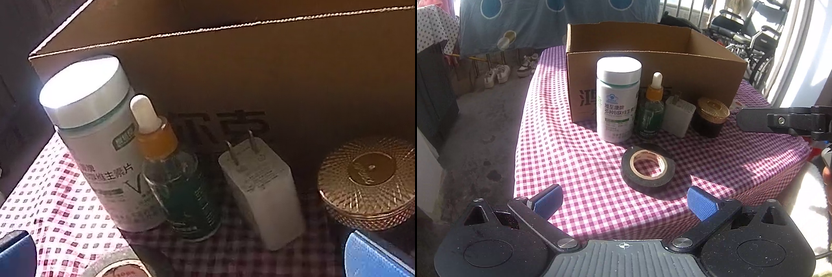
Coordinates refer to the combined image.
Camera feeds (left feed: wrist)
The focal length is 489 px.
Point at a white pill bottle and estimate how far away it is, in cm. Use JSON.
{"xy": [99, 143], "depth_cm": 25.6}
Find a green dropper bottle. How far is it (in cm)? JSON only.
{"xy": [177, 183], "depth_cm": 25.2}
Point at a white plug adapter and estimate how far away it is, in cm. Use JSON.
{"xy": [264, 196], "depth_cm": 23.0}
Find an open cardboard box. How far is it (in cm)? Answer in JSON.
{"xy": [358, 79], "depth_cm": 22.7}
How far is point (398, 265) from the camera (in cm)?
10.0
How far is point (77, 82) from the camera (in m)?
0.258
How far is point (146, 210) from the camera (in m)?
0.286
